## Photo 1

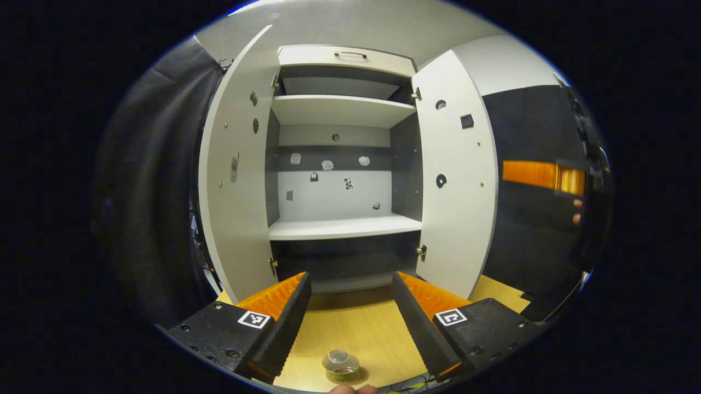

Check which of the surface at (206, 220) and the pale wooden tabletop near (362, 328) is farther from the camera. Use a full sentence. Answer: As for the surface at (206, 220) and the pale wooden tabletop near (362, 328), the farther away is the pale wooden tabletop near (362, 328).
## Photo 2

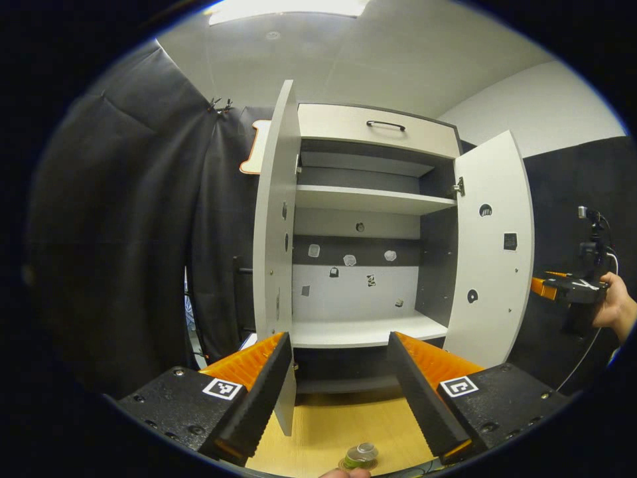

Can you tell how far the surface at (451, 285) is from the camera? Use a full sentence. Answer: The surface at (451, 285) appears at a camera distance of 20.2 inches.
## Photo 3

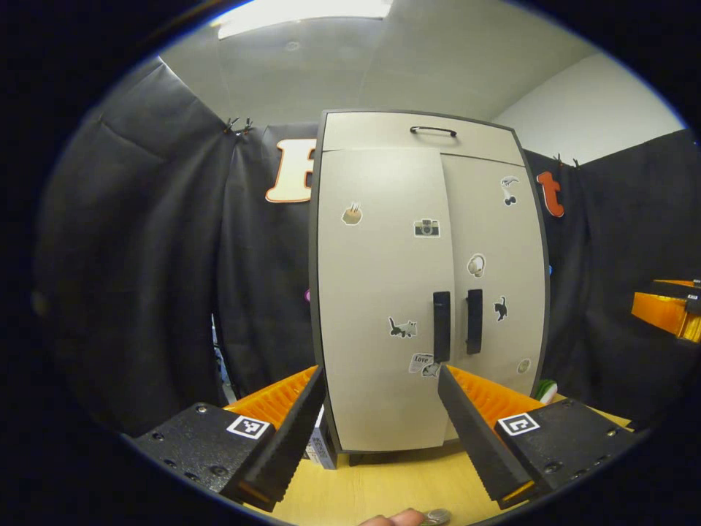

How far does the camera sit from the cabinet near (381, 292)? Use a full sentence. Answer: Relative to the camera, the cabinet near (381, 292) sits at a depth of 15.7 inches.
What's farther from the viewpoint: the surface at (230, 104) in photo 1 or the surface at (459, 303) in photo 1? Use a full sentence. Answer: Of the surface at (230, 104) in photo 1 and the surface at (459, 303) in photo 1, the one with the larger depth is the surface at (230, 104) in photo 1.
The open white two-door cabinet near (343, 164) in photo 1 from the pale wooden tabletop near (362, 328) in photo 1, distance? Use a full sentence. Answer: Measured point to point, the open white two-door cabinet near (343, 164) in photo 1 and the pale wooden tabletop near (362, 328) in photo 1 are 26.7 inches apart.
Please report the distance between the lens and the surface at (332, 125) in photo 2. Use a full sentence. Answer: Measured from the camera, the surface at (332, 125) in photo 2 is 19.8 inches away.
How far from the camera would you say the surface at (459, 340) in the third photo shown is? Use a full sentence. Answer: Along the camera's viewing axis, the surface at (459, 340) in the third photo shown is 16.3 inches out.
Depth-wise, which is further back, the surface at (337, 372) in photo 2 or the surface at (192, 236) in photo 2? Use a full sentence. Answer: As for the surface at (337, 372) in photo 2 and the surface at (192, 236) in photo 2, the farther away is the surface at (192, 236) in photo 2.
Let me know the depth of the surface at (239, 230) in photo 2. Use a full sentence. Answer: Seen from the camera, the surface at (239, 230) in photo 2 lies at a depth of 31.5 inches.
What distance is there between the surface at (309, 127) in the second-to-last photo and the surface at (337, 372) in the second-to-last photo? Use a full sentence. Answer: The direct distance between the surface at (309, 127) in the second-to-last photo and the surface at (337, 372) in the second-to-last photo works out to 33.6 inches.
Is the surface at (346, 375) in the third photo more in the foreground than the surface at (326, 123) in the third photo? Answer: yes
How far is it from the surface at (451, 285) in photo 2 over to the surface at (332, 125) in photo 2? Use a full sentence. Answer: The segment joining the surface at (451, 285) in photo 2 and the surface at (332, 125) in photo 2 has a length of 24.2 inches.
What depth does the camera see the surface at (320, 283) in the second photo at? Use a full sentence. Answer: The z-distance from the camera to the surface at (320, 283) in the second photo is 28.8 inches.
